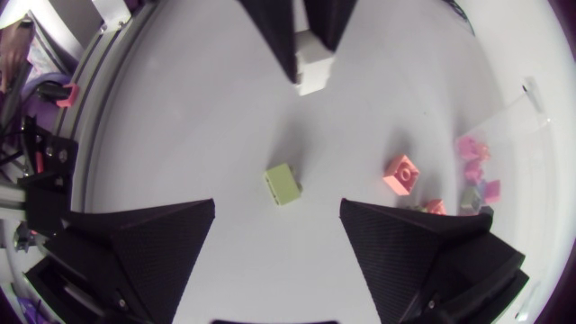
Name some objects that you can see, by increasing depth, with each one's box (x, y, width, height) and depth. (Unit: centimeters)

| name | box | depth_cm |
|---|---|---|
| green toy block | [265, 164, 36, 41] | 16.2 |
| pink toy block | [426, 199, 20, 16] | 18.6 |
| pink toy block | [383, 155, 36, 40] | 19.0 |

